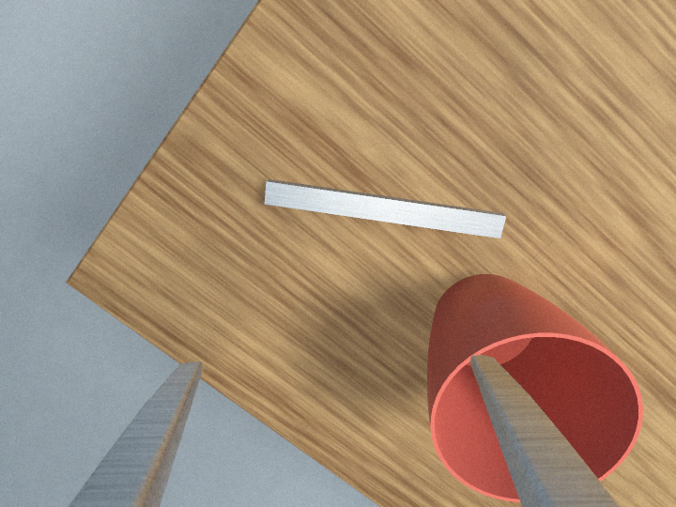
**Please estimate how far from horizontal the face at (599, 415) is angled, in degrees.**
86 deg

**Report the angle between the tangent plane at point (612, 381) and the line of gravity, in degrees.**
4 deg

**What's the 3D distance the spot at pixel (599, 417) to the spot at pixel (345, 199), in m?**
0.172 metres

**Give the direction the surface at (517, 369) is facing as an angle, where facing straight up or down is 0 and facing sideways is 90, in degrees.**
78 deg

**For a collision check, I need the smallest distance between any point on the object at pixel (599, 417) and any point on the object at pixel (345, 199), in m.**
0.023 metres

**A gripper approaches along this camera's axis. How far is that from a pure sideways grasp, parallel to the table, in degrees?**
70 deg

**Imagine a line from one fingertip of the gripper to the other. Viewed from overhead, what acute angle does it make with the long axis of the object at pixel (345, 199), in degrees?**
9 deg

